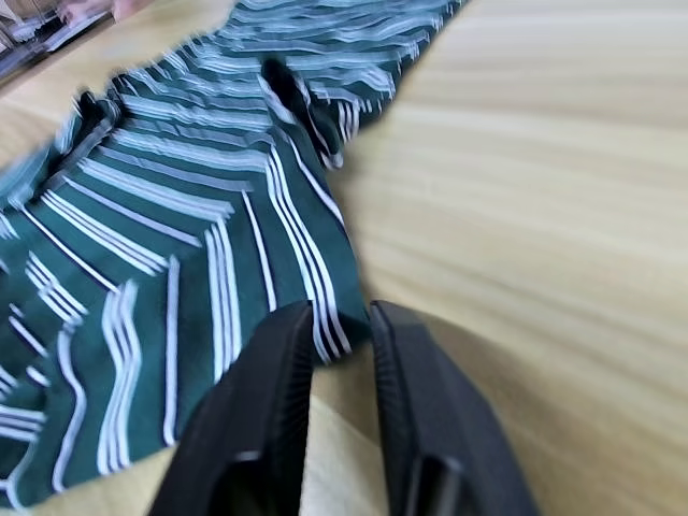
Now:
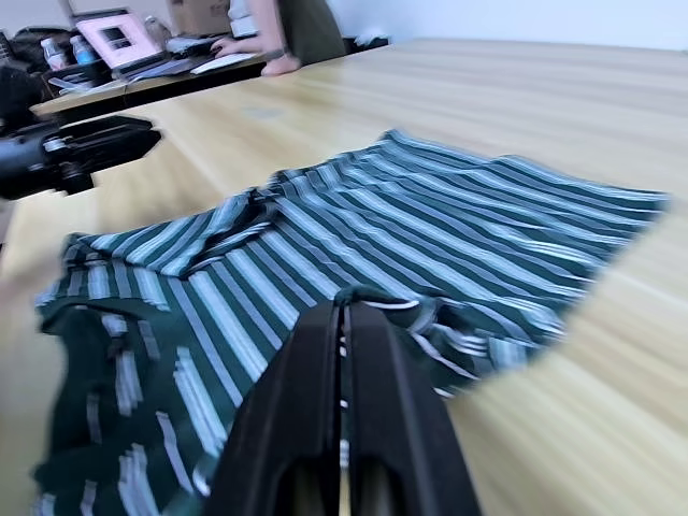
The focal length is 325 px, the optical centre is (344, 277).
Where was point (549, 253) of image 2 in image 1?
[399, 29]
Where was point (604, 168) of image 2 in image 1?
out of view
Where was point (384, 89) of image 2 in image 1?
out of view
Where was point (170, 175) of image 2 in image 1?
[29, 138]
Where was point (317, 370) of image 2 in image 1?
on the gripper
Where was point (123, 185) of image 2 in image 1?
out of view
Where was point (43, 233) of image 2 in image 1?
out of view
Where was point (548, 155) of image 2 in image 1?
out of view
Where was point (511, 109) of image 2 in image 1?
out of view
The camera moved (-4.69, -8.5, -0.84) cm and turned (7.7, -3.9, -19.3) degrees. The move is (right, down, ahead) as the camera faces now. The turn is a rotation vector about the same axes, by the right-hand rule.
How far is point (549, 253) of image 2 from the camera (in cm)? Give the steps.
Same point in image 1: (399, 29)
Lens distortion: small
With the camera's turn undone = (399, 29) rotated by (-7.7, 3.9, 19.3) degrees = (484, 120)
Disparity in y = 120 − 253 = -133 px
Pixels from centre = 120 − 277 = -157 px
Depth = (focal length × move down − pixels from centre × move ahead) ÷ disparity = (325 × (-8.5) − (-157) × (-0.84)) ÷ (-133) = (-2762.5 − 131.88) ÷ (-133) = -2894.38 ÷ (-133) = 21.8 cm
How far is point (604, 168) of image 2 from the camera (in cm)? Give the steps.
Same point in image 1: out of view, so can't triangulate
Depth by eye ≈ 28.6 cm
